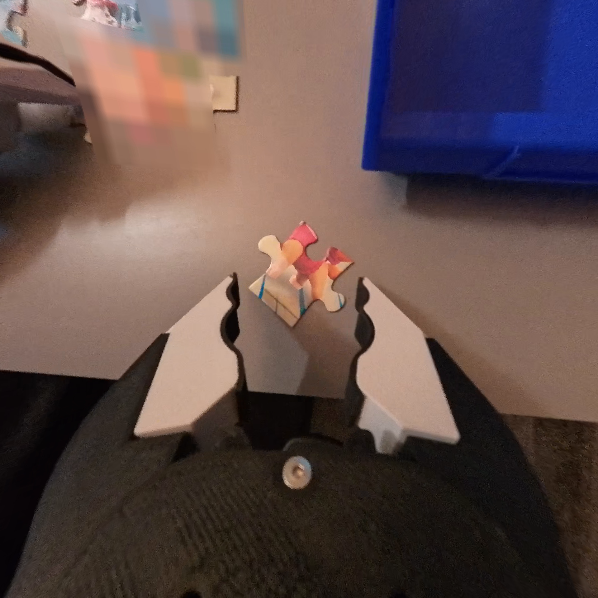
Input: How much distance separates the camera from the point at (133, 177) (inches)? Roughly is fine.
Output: 7 inches
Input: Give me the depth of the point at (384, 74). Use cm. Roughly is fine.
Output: 9 centimeters
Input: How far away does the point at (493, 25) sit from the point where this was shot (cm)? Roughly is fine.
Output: 15 centimeters
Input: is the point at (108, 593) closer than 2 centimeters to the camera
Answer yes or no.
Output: no
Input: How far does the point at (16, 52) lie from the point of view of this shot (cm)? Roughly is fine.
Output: 16 centimeters
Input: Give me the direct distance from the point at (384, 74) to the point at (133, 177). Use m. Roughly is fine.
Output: 0.18 meters
